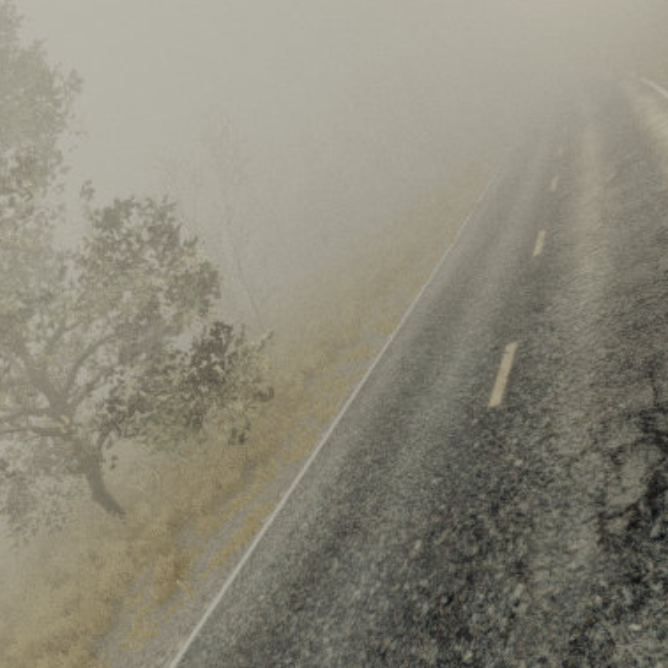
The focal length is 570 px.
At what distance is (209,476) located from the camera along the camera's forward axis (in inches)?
485

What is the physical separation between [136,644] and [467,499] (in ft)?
17.5

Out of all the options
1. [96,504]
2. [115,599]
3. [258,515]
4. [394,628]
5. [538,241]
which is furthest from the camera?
[96,504]

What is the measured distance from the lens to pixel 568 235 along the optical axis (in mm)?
12540

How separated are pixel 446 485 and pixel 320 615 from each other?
6.41ft

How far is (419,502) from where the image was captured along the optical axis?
22.5 feet

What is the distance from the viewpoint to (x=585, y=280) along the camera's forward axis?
9860 millimetres

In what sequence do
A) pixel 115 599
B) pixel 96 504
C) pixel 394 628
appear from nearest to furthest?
pixel 394 628 < pixel 115 599 < pixel 96 504

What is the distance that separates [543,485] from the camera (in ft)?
19.5

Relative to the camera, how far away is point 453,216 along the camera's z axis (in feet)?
87.6

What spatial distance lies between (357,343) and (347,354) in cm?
54

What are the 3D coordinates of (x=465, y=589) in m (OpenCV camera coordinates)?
(1.05, 2.12, 5.30)

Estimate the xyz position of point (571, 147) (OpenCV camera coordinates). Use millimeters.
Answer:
(8695, -7092, 22115)

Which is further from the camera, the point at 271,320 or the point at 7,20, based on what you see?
the point at 271,320

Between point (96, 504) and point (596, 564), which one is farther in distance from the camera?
point (96, 504)

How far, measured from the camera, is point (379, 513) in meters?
7.17

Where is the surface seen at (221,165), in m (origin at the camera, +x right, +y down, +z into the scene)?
(-5.84, -8.72, 27.79)

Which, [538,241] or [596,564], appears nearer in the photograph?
[596,564]

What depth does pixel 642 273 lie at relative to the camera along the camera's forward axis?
29.3 feet

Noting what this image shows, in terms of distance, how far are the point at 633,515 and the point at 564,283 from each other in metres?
5.88

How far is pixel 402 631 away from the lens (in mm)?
5271

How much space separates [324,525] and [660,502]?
3968 mm
